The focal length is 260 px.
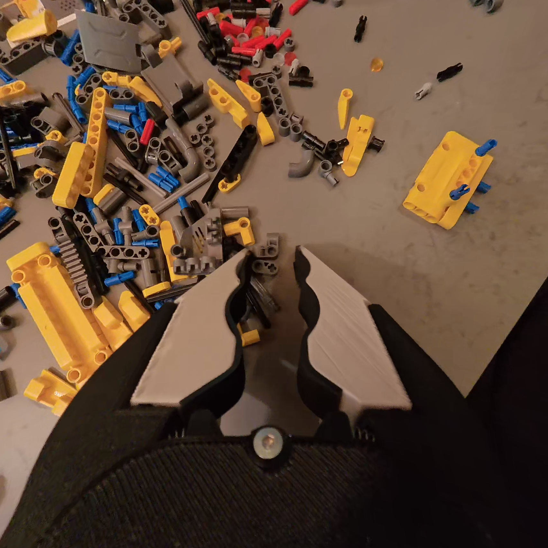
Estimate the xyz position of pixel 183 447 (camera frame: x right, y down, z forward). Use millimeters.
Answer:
(-18, 34, 50)

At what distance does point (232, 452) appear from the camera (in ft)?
0.163

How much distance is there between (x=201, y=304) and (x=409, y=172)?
0.508 feet

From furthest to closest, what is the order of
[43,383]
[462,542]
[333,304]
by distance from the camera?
[43,383], [333,304], [462,542]

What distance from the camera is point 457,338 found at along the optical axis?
0.152 meters

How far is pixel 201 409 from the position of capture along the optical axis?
0.063m

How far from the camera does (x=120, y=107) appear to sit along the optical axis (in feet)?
0.542

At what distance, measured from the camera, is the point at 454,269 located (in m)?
0.159

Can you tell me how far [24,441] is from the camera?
138 mm

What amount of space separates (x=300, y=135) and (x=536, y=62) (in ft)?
0.572

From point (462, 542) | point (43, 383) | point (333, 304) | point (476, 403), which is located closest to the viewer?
point (462, 542)

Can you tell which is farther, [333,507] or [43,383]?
[43,383]

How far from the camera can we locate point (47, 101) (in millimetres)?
169

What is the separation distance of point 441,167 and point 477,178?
2.2 cm

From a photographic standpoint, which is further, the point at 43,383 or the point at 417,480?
the point at 43,383

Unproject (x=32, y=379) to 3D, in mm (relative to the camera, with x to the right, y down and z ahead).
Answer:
(-129, 56, 136)

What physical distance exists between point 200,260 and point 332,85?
0.482 ft

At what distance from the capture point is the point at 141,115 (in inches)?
6.48

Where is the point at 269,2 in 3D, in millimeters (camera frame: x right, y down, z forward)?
(-3, -187, 182)

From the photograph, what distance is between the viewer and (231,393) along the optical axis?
0.071 meters

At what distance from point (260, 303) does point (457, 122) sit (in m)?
0.176

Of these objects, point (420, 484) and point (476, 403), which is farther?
point (476, 403)

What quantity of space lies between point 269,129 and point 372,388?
155 millimetres
